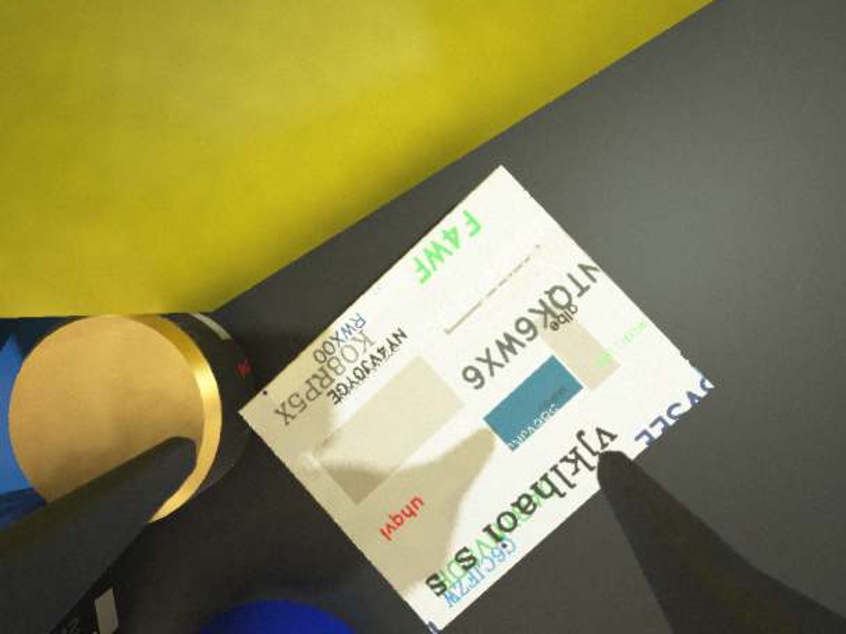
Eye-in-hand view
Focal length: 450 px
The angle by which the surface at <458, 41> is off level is 90°.
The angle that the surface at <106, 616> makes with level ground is 90°.
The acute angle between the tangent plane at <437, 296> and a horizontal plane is 0°.
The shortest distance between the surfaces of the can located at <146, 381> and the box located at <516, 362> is 1.1 cm.
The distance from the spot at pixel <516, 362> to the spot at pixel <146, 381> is 13.6 cm.
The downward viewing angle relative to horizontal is 83°.
